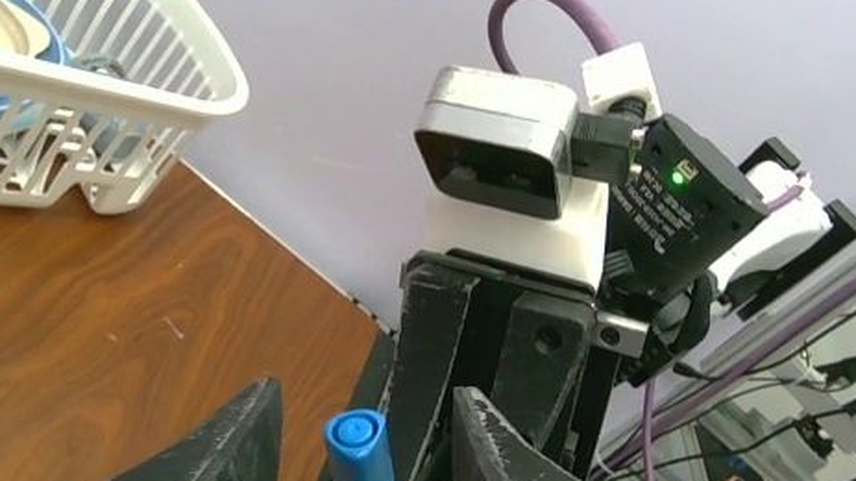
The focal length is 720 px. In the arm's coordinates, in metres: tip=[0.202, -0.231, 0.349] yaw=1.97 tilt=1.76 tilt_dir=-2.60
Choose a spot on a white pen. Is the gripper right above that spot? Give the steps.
White pen: pixel (357, 433)
Spot straight below the gripper: below the image
Error right in the image ≈ -0.001 m
Error up in the image ≈ -0.009 m, after correcting for the viewing angle (in raw pixels, the point is above the landing spot)
Image right, in the arm's axes = (cos(yaw), sin(yaw)) = (cos(1.97), sin(1.97)) = (-0.389, 0.921)
Image up, in the arm's axes = (-sin(yaw), cos(yaw)) = (-0.921, -0.389)
Move = error right * image right + error up * image up = -0.001 * (-0.389, 0.921) + (-0.009) * (-0.921, -0.389) = (0.009, 0.003) m
New position = tip + move = (0.202, -0.231) + (0.009, 0.003) = (0.211, -0.228) m
Distance to move = sqrt(0.009^2 + 0.003^2) = 0.009 m
Lined up (within 0.02 m)? 0.009 < 0.02, so yes
